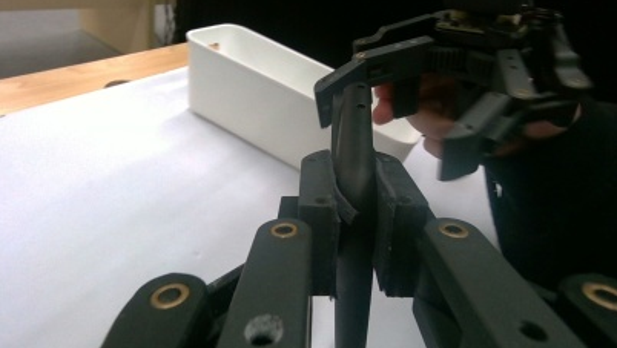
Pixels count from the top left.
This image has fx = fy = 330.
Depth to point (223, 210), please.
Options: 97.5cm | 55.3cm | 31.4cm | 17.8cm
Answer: 31.4cm
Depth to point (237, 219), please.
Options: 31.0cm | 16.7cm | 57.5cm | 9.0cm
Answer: 31.0cm
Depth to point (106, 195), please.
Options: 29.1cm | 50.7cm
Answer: 29.1cm
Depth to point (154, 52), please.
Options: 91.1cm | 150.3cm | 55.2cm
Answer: 55.2cm
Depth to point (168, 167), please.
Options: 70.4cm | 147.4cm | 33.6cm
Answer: 33.6cm
